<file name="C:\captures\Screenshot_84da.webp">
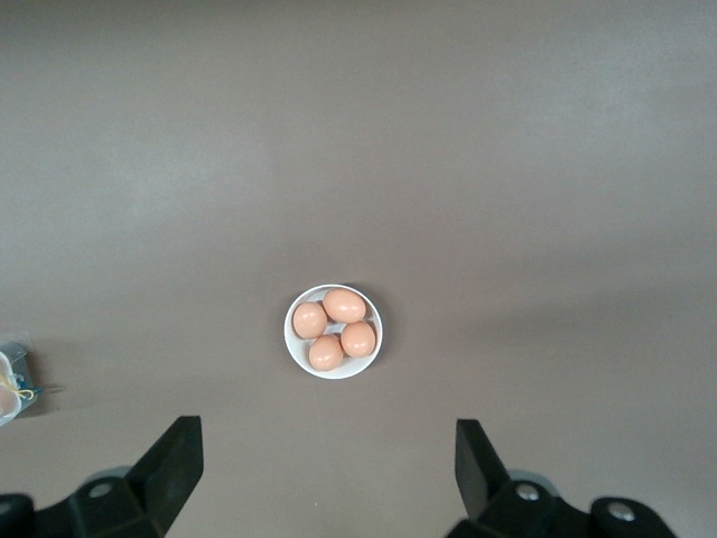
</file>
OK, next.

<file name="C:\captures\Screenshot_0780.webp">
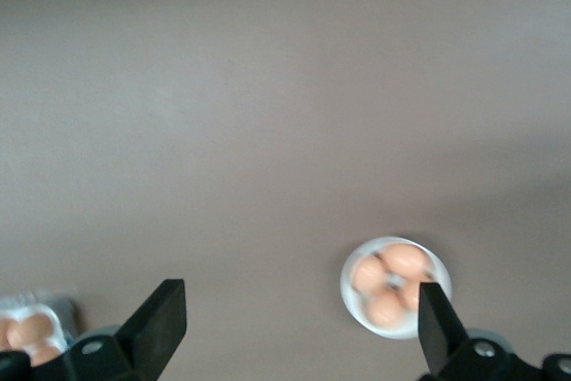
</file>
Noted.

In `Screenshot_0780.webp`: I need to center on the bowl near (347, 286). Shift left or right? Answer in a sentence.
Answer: The side of the gripper that the bowl near (347, 286) is on is the right.
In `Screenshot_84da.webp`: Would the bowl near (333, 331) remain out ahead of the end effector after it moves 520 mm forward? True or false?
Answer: False
